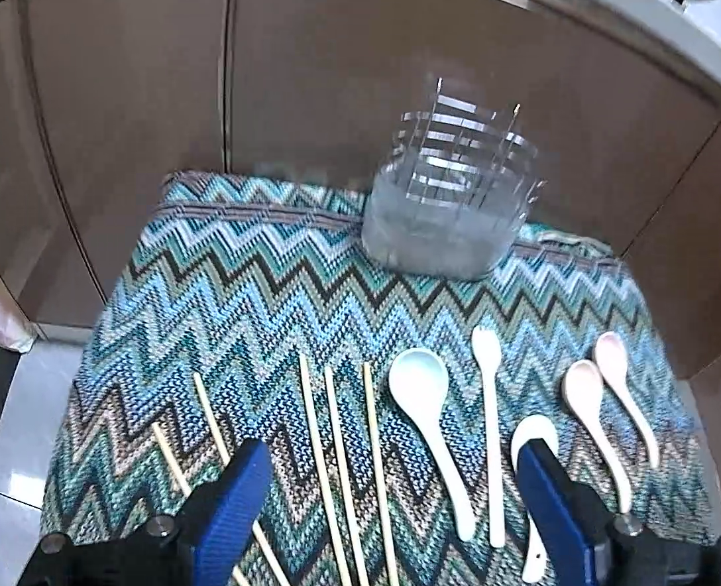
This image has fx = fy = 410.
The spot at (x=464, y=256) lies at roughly 37 cm from the camera.
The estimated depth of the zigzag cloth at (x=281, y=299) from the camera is 35 cm.
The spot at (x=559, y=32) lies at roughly 30 cm from the camera.
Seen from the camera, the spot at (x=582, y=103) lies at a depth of 35 cm.
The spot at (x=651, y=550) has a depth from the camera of 5 cm.
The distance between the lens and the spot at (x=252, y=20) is 31 cm.
